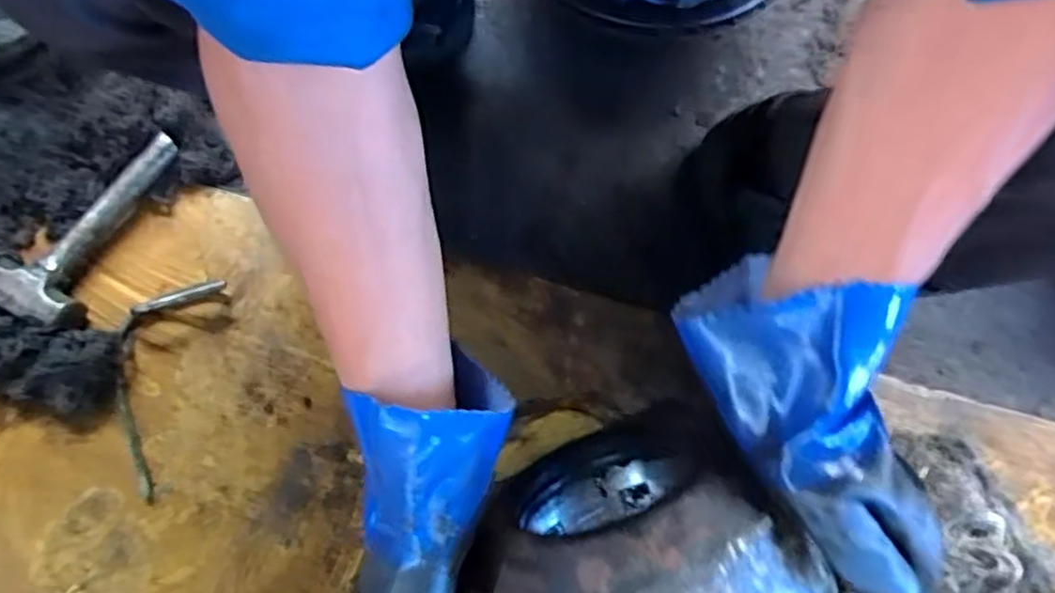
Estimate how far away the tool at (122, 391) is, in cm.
64.4
